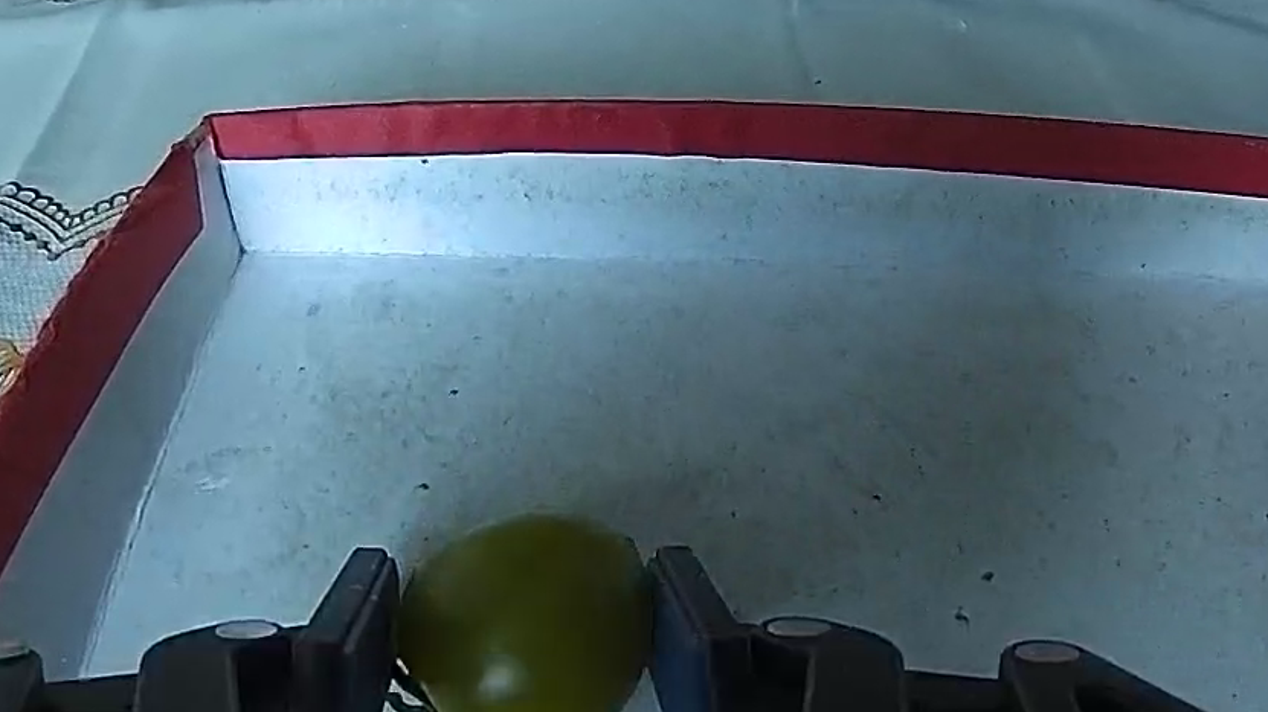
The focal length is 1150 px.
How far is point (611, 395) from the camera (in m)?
0.21
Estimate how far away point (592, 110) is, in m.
0.22
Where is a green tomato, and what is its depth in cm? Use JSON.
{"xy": [530, 619], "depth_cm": 13.3}
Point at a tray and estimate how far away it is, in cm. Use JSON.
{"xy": [962, 384], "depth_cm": 20.2}
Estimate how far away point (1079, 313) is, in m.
0.21
